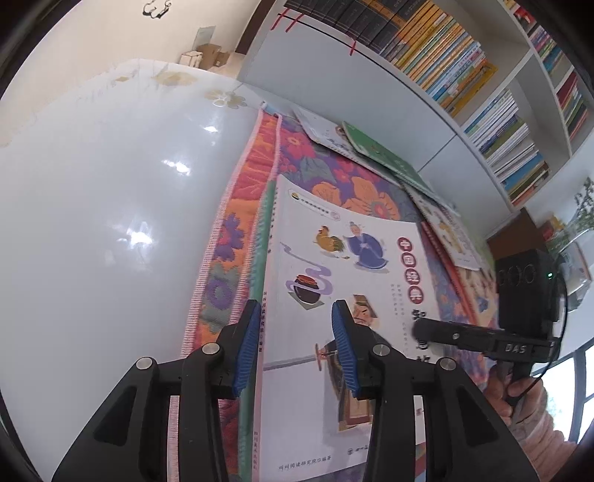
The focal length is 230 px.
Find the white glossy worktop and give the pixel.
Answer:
(93,230)

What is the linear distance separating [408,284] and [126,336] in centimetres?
23.4

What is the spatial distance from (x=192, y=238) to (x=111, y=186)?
9.5 cm

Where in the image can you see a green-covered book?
[382,156]

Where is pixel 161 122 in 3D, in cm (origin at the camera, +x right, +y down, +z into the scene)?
(-16.1, -15.1, 21.1)

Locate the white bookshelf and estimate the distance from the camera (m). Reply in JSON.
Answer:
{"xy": [427, 122], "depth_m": 0.409}

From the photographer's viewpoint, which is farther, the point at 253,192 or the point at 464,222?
the point at 464,222

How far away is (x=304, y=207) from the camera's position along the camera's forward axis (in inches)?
7.93

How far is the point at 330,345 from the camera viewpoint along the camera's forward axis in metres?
0.140

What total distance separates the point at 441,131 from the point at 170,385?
2.073 ft

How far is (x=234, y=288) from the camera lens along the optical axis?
0.499 feet

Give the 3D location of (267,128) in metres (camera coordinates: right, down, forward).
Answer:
(-0.037, -0.160, 0.275)

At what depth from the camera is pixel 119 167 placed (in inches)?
6.17

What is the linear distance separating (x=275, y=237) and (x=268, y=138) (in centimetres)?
16.1

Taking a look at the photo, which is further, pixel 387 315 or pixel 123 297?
pixel 387 315

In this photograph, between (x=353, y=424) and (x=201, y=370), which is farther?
(x=353, y=424)

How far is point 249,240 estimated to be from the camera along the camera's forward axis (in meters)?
0.177

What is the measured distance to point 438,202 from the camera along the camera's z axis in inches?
15.96

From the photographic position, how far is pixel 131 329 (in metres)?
0.107

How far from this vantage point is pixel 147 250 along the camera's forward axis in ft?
0.451
